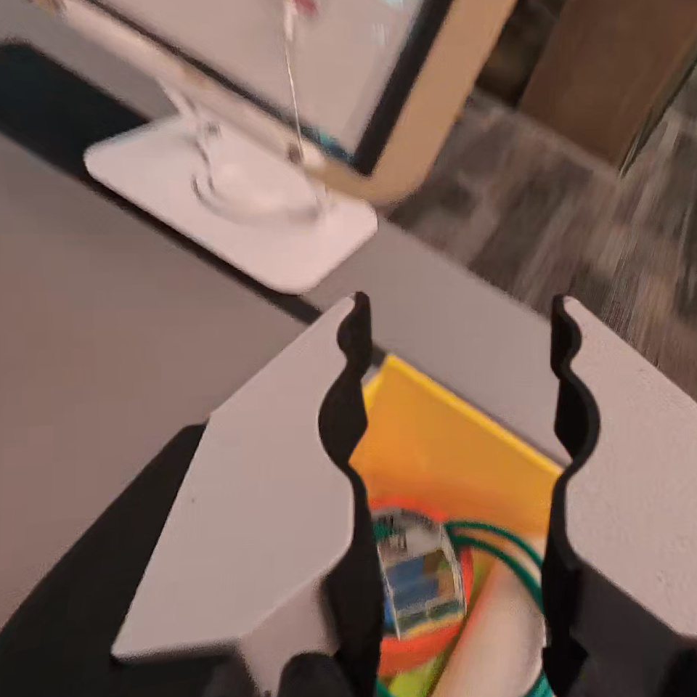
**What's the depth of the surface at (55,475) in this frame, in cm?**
about 38.2 centimetres

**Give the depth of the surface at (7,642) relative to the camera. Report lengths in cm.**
about 7.2 centimetres

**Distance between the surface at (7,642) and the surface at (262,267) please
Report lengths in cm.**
about 46.5 centimetres

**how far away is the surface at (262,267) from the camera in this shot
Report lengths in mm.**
about 525 millimetres

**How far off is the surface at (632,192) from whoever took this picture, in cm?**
about 249.3 centimetres

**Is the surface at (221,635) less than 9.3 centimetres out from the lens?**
yep

